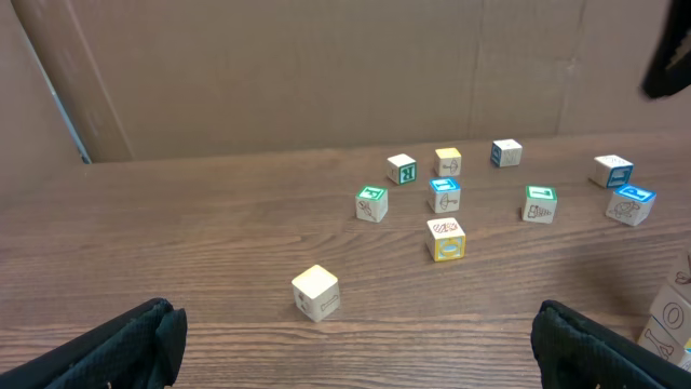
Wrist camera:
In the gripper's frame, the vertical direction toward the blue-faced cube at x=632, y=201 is down.
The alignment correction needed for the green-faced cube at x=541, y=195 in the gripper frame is 21.5 cm to the right and 9.6 cm down.
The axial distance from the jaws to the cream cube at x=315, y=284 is 16.3 cm.
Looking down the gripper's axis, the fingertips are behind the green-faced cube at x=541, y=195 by 27.6 cm.
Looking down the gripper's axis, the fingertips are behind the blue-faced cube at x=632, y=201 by 25.8 cm.
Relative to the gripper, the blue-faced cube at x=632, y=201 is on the right.
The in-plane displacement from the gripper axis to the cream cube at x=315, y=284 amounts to 2.6 cm to the left and 12.5 cm down.
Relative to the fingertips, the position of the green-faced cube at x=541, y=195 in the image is higher.
